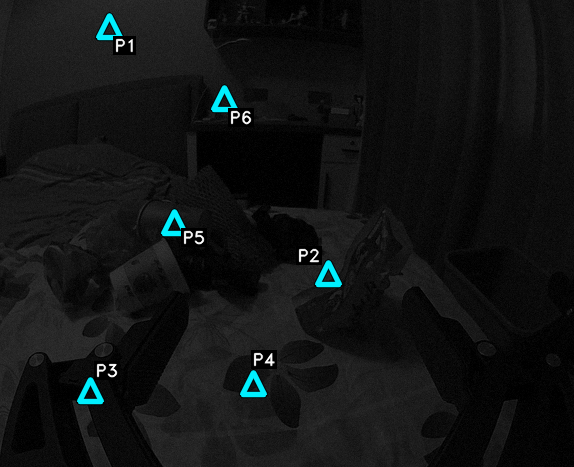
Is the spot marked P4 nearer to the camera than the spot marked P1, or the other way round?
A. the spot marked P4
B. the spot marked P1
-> A
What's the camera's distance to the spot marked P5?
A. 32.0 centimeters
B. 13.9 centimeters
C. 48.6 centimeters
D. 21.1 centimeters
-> A
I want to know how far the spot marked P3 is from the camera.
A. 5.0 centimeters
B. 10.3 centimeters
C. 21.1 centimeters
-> A
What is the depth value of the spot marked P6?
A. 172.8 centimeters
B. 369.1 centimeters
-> A
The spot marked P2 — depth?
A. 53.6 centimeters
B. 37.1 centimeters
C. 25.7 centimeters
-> B
